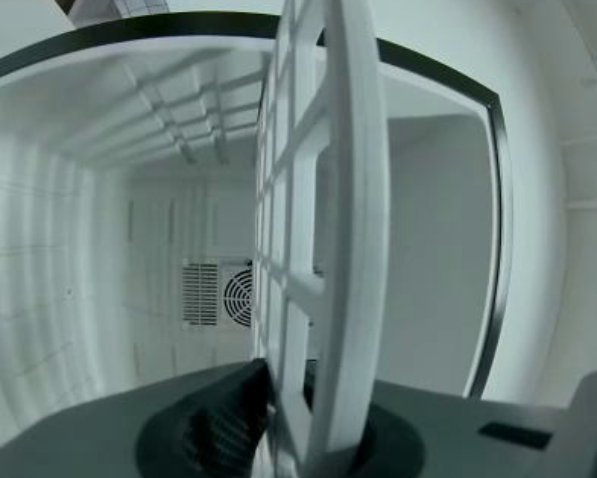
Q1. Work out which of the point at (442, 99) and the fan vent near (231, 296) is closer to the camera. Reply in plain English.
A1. In the comparison between the point at (442, 99) and the fan vent near (231, 296), the closer to the camera is the point at (442, 99).

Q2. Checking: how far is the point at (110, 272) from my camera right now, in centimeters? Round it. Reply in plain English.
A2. Looking through the camera, the point at (110, 272) is about 26 cm away.

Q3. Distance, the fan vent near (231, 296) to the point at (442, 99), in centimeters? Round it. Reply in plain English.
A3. The distance separating the fan vent near (231, 296) and the point at (442, 99) is roughly 30 cm.

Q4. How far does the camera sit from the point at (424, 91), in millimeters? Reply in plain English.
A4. The estimated depth of the point at (424, 91) from the camera is 129 mm.

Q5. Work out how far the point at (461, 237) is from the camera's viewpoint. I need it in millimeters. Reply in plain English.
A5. Along the camera's viewing axis, the point at (461, 237) is 162 mm out.

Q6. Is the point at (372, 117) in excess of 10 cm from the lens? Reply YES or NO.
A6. NO

